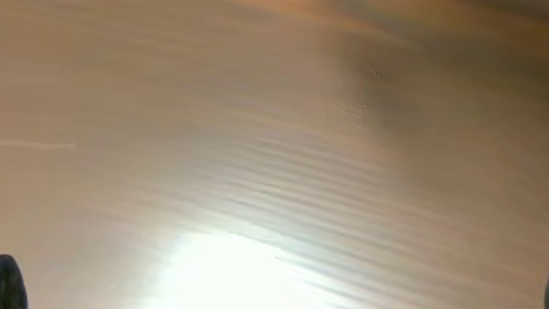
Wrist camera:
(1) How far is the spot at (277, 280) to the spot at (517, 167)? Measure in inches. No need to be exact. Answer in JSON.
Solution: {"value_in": 4}
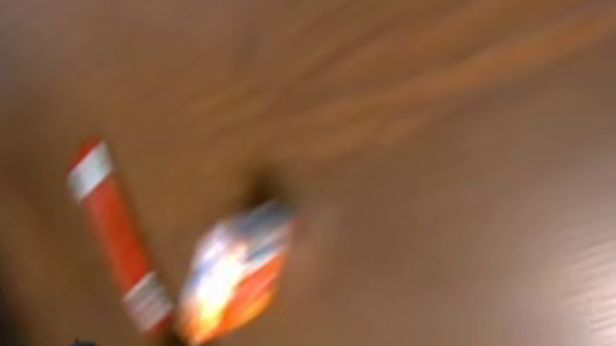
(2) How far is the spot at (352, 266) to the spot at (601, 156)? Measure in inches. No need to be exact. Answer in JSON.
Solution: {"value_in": 7}
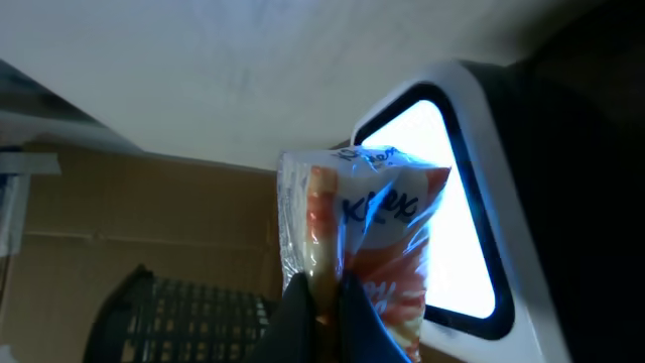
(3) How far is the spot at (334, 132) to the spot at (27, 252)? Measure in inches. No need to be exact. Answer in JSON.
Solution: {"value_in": 32}
